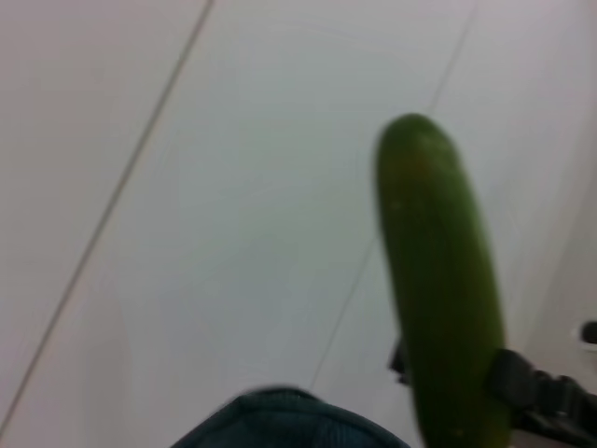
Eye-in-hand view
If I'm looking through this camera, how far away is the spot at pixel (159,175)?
393 mm

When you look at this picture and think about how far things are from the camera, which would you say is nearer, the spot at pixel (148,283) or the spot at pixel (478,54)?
the spot at pixel (148,283)

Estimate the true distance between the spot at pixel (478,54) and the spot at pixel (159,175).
517 mm

